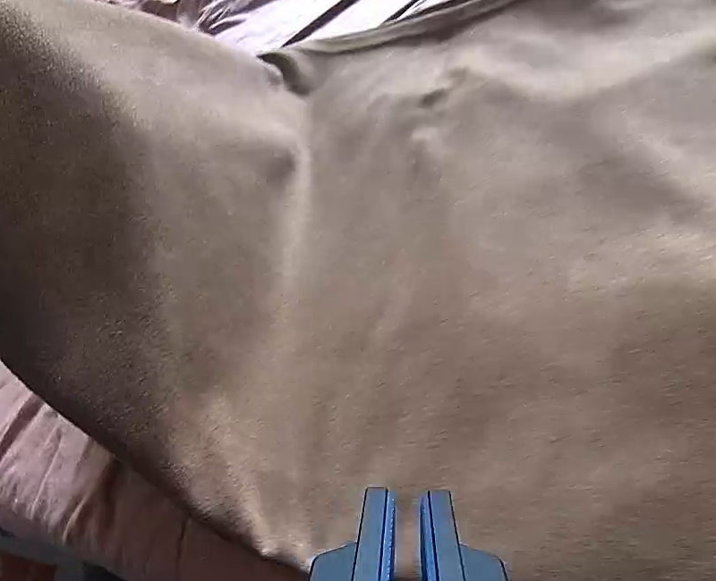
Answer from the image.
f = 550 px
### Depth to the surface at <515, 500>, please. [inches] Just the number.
5.6

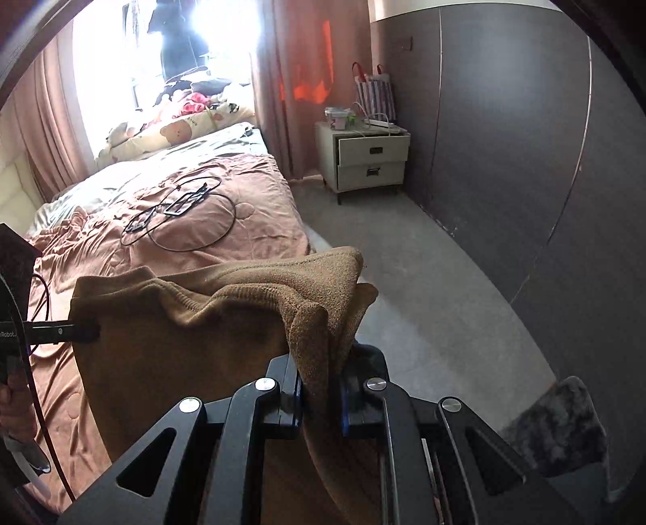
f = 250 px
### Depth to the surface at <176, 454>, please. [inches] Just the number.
1.9

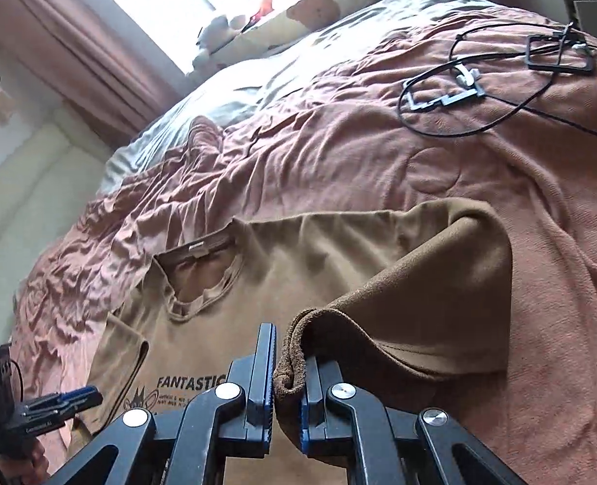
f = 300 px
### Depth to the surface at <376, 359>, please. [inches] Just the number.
4.2

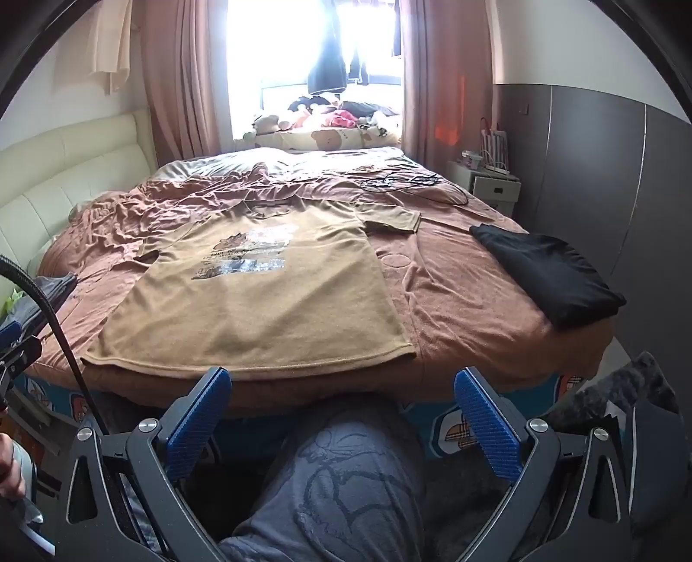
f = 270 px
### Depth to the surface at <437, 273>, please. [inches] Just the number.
18.3

